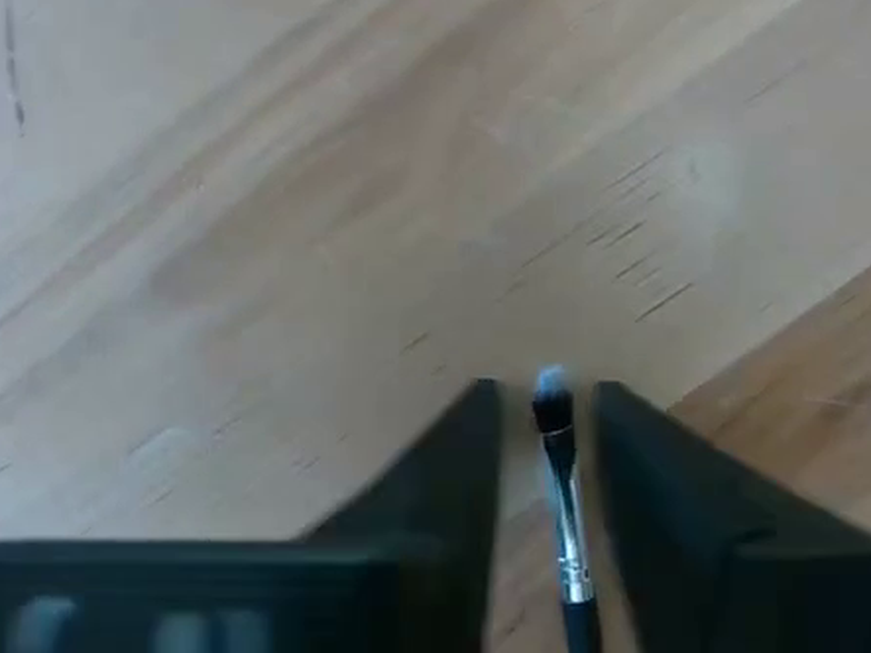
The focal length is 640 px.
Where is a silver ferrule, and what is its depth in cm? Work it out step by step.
Position in the image: (565, 494)
Opposite edges: (563, 475), (578, 602)
Apparent size = sqrt((578 - 563)**2 + (602 - 475)**2) = 128 px
True size ~ 2.1 cm
Distance from the camera = focal length * true size / apparent size = 640 * 2.1 / 128 = 10.5 cm
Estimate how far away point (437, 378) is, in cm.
9.4
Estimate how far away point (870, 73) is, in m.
0.090
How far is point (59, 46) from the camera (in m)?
0.086
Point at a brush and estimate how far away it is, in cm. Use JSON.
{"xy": [553, 396], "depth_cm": 9.5}
